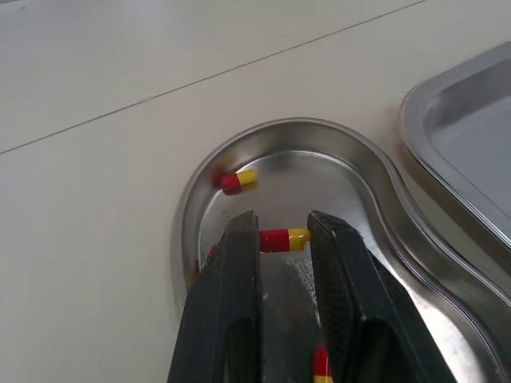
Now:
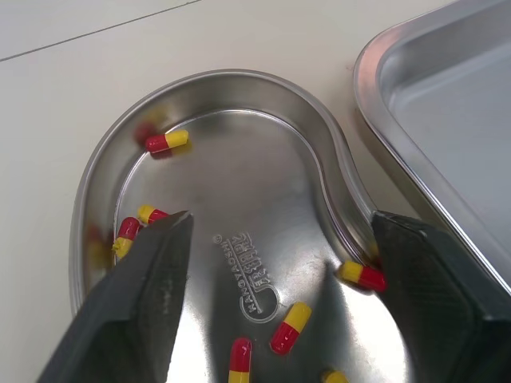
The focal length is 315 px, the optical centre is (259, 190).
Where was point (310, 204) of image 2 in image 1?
[368, 230]
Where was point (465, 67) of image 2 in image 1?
[497, 105]
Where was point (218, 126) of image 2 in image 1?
[280, 165]
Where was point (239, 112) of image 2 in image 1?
[298, 153]
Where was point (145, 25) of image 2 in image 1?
[207, 83]
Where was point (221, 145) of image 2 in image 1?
[284, 181]
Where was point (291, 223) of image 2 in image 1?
hidden
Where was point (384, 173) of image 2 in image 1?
[433, 201]
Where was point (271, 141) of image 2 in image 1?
[328, 177]
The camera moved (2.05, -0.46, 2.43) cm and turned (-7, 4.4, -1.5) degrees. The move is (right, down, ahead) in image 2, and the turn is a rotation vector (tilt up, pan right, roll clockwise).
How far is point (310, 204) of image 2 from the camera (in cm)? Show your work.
Same point in image 1: (368, 230)
Lens distortion: small
With the camera's turn undone = (368, 230) rotated by (7, -4.4, 1.5) degrees = (340, 193)
Shift in x = 340 - 310 = 30 px
Pixels from centre = 340 - 259 = 81 px
Depth = (focal length * move right - pixels from centre * move ahead) / shift = (315 * 2.05 - 81 * 2.43) / 30 = (645.75 - 196.83) / 30 = 448.92 / 30 = 15.0 cm
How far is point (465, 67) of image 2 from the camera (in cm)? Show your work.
Same point in image 1: (497, 105)
Lens distortion: small
With the camera's turn undone = (497, 105) rotated by (7, -4.4, 1.5) degrees = (472, 74)
Shift in x = 472 - 465 = 7 px, too small to triangulate
Estimated depth ≈ 17.9 cm
